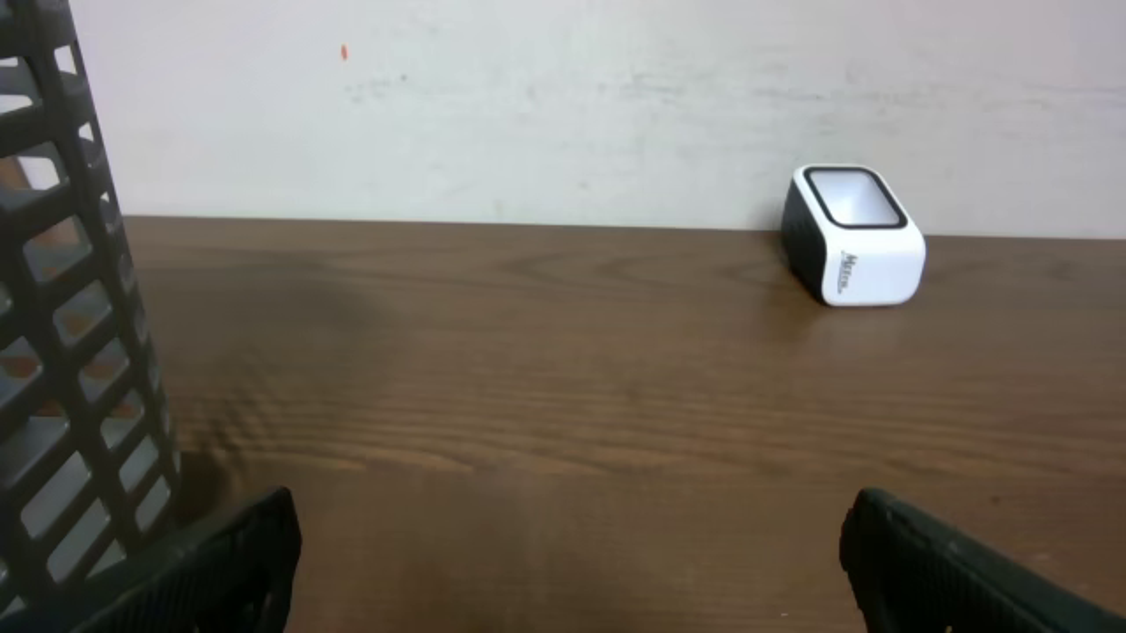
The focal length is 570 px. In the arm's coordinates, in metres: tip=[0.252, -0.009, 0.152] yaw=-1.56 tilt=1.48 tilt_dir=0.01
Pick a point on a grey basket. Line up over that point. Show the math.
Grey basket: pixel (88, 442)
Spot straight below the gripper: below the picture
Gap right in the picture ≈ -0.154 m
Gap up in the picture ≈ 0.073 m
Picture right, in the arm's axes = (cos(yaw), sin(yaw)) = (cos(-1.56), sin(-1.56)) = (0.011, -1.000)
Picture up, in the arm's axes = (-sin(yaw), cos(yaw)) = (1.000, 0.011)
Move = gap right × picture right + gap up × picture up = -0.154 × (0.011, -1.000) + 0.073 × (1.000, 0.011) = (0.071, 0.155) m
Target = tip + move = (0.252, -0.009) + (0.071, 0.155) = (0.323, 0.146) m
Length of the move = √(0.071² + 0.155²) = 0.170 m
Already lined up (within 0.02 m)? 0.170 ≥ 0.02, so no
